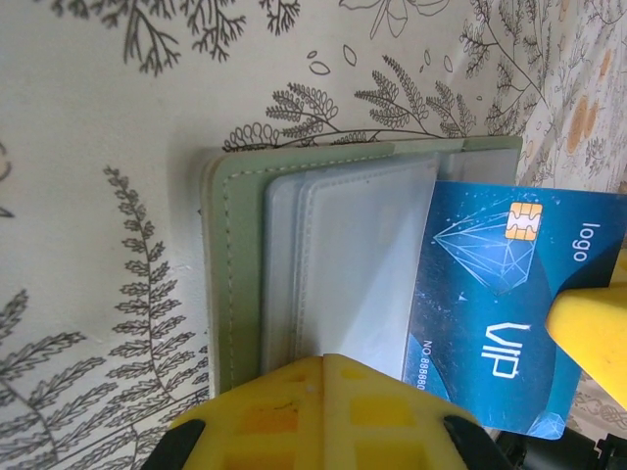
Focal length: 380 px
> Would the hand remain short of the credit card at (500, 294) following a 0.01 m forward move along its axis?
Options: No | Yes
Yes
> Side of the pale grey-green two-panel card holder at (240, 294) with respect to the end effector: left or right?
Options: right | left
left
> For a straight-on approach to the credit card at (500, 294), what lateral and vertical repositioning does the gripper need first?
Options: left by 0.05 m and up by 0.00 m | right by 0.05 m and up by 0.00 m
right by 0.05 m and up by 0.00 m
